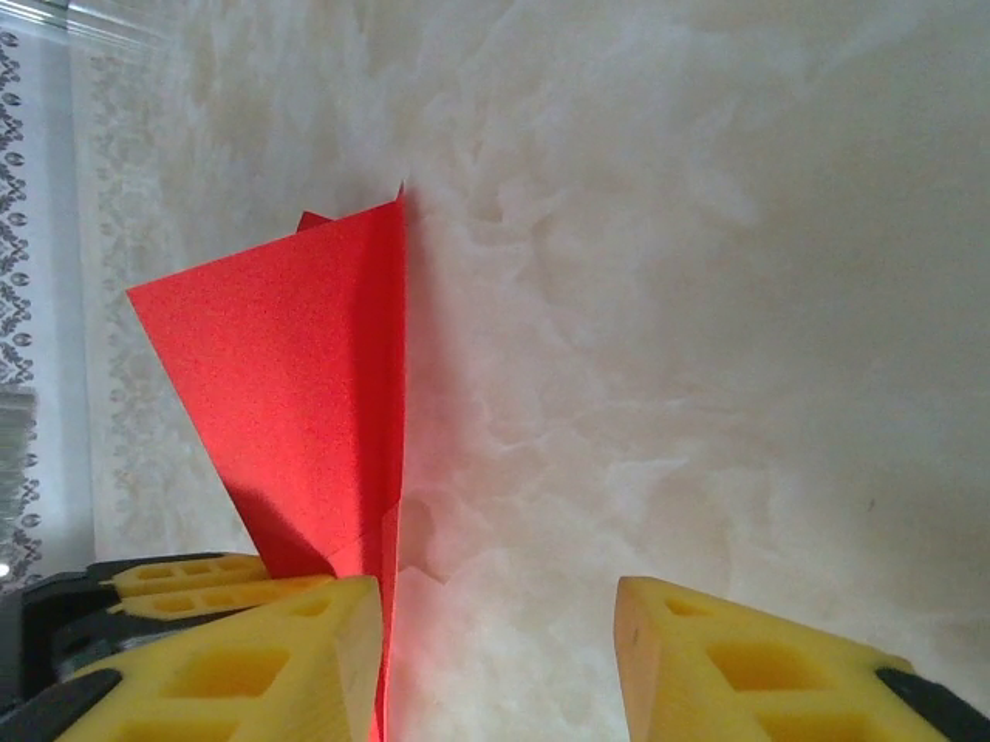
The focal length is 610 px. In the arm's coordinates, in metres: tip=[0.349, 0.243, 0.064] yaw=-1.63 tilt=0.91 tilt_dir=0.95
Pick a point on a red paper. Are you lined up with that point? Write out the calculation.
Red paper: at (311, 398)
Going straight down, the gripper lands at: (683, 539)
Offset right in the image ≈ -0.095 m
Offset up in the image ≈ 0.028 m
Image right, in the arm's axes = (cos(yaw), sin(yaw)) = (cos(-1.63), sin(-1.63)) = (-0.059, -0.998)
Image up, in the arm's axes = (-sin(yaw), cos(yaw)) = (0.998, -0.059)
Move = offset right · image right + offset up · image up = -0.095 · (-0.059, -0.998) + 0.028 · (0.998, -0.059) = (0.034, 0.093) m
Goal = tip + move = (0.349, 0.243) + (0.034, 0.093) = (0.383, 0.336) m
Length of the move = √(0.034² + 0.093²) = 0.099 m
Lined up (within 0.02 m)? 0.099 ≥ 0.02, so no
